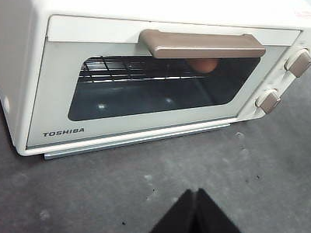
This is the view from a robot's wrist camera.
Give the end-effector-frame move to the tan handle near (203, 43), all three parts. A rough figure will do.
0.01 m to the right, 0.02 m up, 0.22 m forward.

